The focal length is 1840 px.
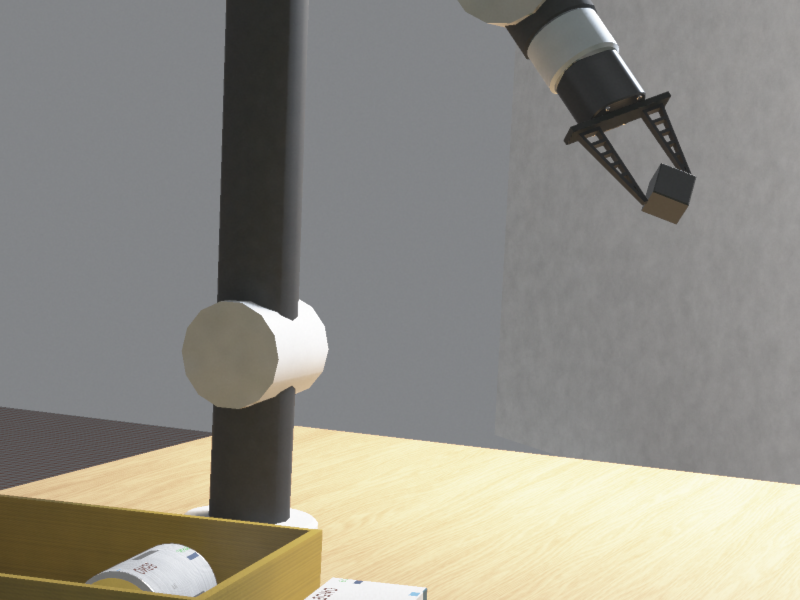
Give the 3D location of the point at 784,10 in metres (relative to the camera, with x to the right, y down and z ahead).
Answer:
(1.085, -0.817, 5.197)

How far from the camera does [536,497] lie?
209.5 cm

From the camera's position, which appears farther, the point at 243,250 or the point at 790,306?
the point at 790,306

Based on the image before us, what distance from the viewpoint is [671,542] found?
1.887 metres

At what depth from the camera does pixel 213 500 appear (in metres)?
1.720

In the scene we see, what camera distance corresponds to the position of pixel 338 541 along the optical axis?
1815 millimetres

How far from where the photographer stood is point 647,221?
5795mm

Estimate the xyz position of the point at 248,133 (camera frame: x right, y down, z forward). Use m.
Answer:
(-0.138, -0.151, 1.676)

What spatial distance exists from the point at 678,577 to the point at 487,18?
553 mm

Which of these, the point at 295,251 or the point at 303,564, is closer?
the point at 303,564

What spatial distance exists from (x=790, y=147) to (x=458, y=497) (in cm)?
332.9

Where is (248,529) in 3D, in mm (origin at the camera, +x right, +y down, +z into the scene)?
(-125, 189, 1521)

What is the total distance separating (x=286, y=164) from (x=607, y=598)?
487 mm

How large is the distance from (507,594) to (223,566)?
0.266 meters

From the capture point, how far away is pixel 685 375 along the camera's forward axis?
5.610m

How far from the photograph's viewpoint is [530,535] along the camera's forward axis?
1.887m

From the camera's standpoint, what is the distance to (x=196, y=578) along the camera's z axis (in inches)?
54.60

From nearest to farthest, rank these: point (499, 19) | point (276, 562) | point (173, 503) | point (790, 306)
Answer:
point (276, 562) < point (499, 19) < point (173, 503) < point (790, 306)

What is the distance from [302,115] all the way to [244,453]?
31.7 cm

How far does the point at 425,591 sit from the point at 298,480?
0.778 m

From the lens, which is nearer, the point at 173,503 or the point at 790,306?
the point at 173,503

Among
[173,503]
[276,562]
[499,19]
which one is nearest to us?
[276,562]

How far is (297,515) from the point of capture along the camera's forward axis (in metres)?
1.759
